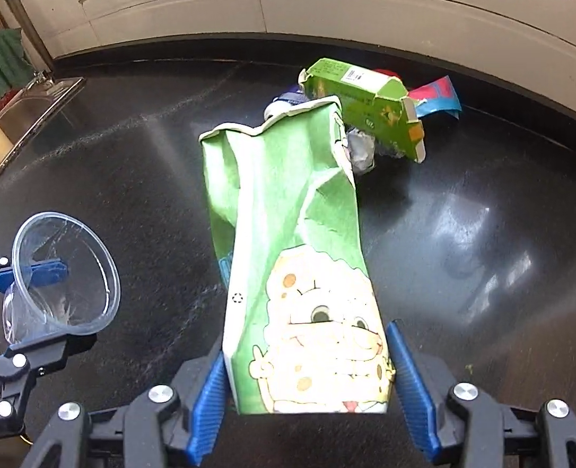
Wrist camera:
Q: Camera-to-surface at (346, 460) range?
A: The depth of the surface at (346, 460) is 0.157 metres.
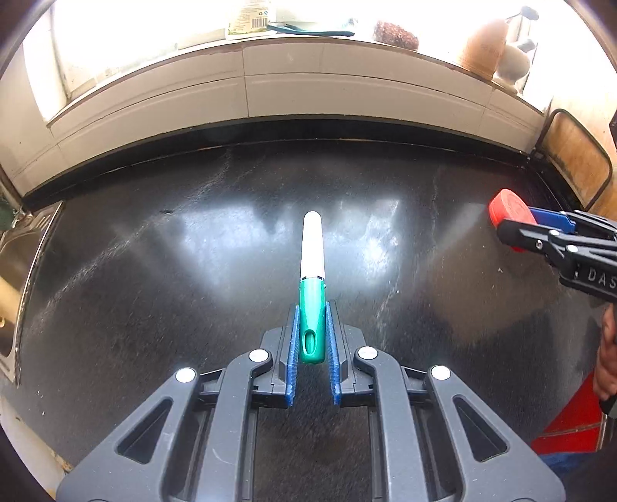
Q: Camera-to-surface at (287, 282) range?
A: The depth of the surface at (287, 282) is 0.223 metres.
